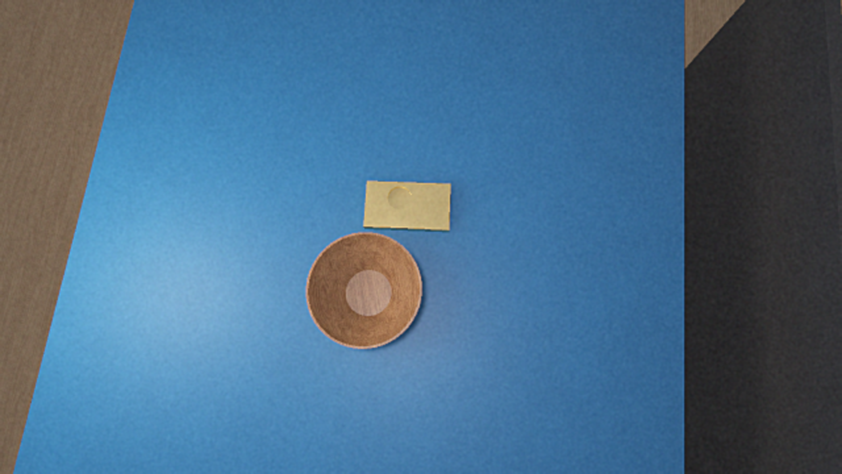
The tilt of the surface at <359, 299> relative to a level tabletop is 0 deg.
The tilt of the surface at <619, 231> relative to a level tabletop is 0 deg.
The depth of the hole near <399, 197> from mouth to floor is 0.7 cm.
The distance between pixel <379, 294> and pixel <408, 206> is 12.7 cm.
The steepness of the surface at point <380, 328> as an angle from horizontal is 48 deg.
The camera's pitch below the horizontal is 78 deg.
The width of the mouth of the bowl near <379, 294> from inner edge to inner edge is 14.2 cm.
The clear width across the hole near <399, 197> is 3.3 cm.
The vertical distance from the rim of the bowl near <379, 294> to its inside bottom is 4.6 cm.
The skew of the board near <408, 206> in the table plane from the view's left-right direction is 3 deg.
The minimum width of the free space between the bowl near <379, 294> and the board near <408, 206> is 3.3 cm.
